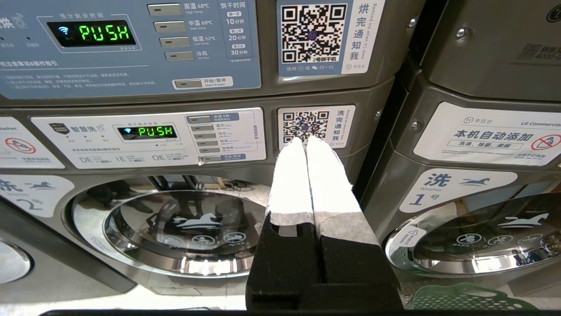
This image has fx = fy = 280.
> Looking at this photo, what's the depth of the spot at 150,269, in cm?
about 78.5 centimetres
> How much distance separates the camera from the spot at 138,108, in cm?
about 33.3 centimetres
> Which of the spot at 205,113 or the spot at 113,236 is the shorter distance from the camera?
the spot at 205,113
> The spot at 234,19 vs the spot at 388,106, which is nearer the lens?
the spot at 234,19
> Please report the distance between the lens and the spot at 19,115. Answer in cm.
about 33.5 centimetres
> What distance separates the spot at 19,115 from the spot at 113,236, in cm?
about 38.7 centimetres
